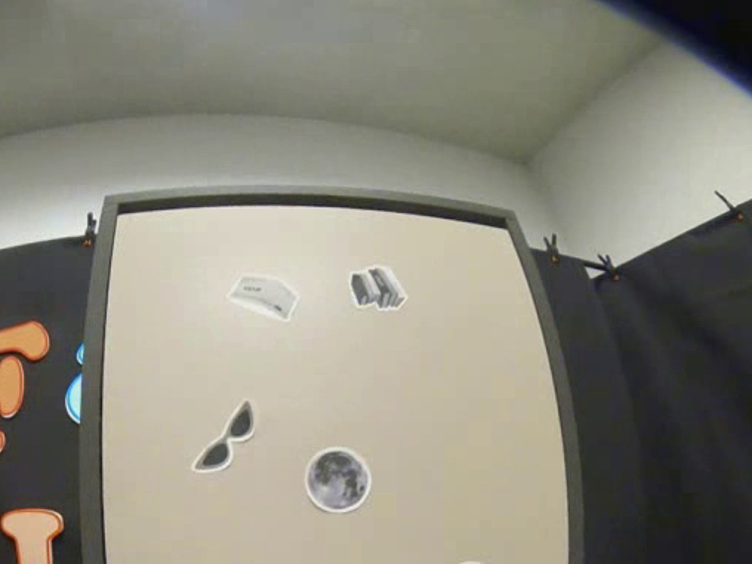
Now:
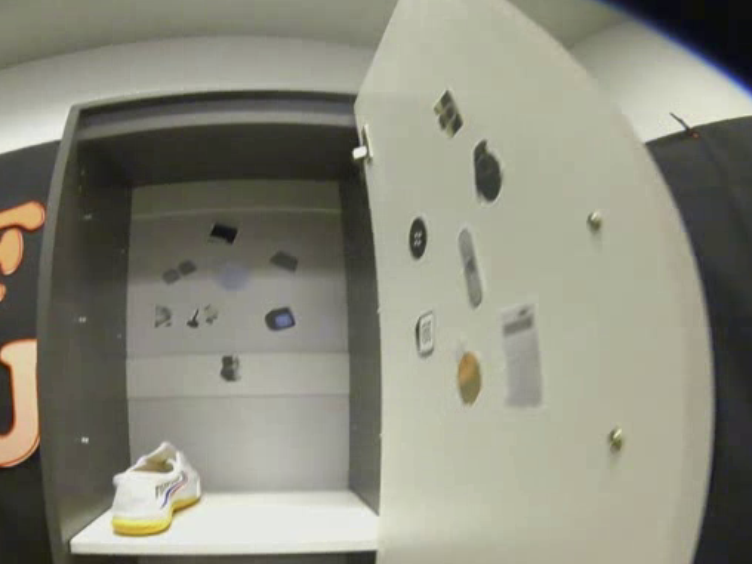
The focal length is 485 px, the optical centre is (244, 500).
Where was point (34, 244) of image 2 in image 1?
[44, 379]
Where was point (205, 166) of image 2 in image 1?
hidden
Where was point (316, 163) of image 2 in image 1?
hidden
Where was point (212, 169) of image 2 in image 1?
hidden
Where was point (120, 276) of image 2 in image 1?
hidden
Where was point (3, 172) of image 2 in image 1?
out of view
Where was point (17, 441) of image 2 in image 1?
out of view
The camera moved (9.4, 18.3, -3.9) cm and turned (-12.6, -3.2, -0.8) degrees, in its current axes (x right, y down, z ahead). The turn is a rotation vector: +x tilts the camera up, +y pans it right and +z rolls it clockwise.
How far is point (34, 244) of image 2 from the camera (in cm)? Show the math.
Match in image 1: (44, 379)
Lens distortion: too large to triangulate
Estimated depth: about 79.9 cm
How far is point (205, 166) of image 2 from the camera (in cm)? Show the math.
Match in image 1: hidden, so can't triangulate
Estimated depth: about 55.6 cm
